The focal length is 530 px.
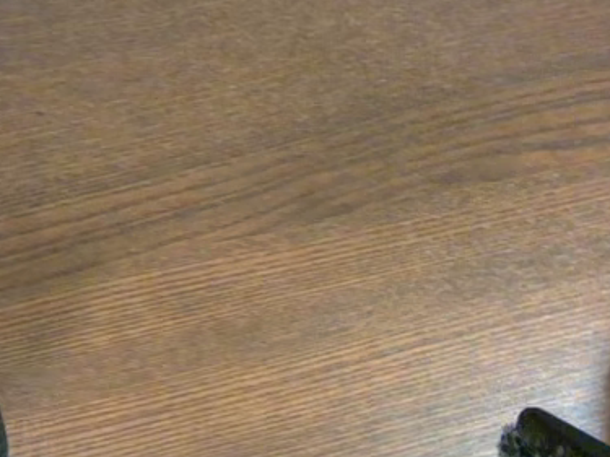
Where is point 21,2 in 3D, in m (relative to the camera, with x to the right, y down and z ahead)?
(-0.134, -0.107, 0.242)

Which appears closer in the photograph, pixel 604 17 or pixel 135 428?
pixel 135 428

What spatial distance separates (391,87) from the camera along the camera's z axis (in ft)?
0.84

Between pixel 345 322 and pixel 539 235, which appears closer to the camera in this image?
pixel 345 322

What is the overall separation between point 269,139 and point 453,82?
0.310ft

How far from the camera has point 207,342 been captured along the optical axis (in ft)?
0.69

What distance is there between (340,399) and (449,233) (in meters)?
0.09

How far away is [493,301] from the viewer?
23.2cm

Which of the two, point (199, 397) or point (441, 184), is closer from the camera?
point (199, 397)

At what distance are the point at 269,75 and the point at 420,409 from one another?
0.16 metres

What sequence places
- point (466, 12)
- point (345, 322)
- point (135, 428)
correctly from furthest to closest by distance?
1. point (466, 12)
2. point (345, 322)
3. point (135, 428)

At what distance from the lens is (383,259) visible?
0.23 m

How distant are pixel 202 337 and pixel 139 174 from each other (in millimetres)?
76

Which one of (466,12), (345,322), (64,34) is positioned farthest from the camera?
(466,12)

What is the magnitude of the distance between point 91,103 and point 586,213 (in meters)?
0.23

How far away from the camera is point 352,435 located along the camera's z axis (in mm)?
208

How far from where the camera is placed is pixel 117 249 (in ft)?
0.71

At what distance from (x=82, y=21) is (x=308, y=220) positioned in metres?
0.14

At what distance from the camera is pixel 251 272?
221mm

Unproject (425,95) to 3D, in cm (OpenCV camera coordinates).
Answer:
(5.7, -6.3, 25.7)

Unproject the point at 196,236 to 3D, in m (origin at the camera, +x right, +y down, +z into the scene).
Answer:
(-0.046, 0.004, 0.222)

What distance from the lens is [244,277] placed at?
0.721ft

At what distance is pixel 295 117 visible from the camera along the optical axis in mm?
244
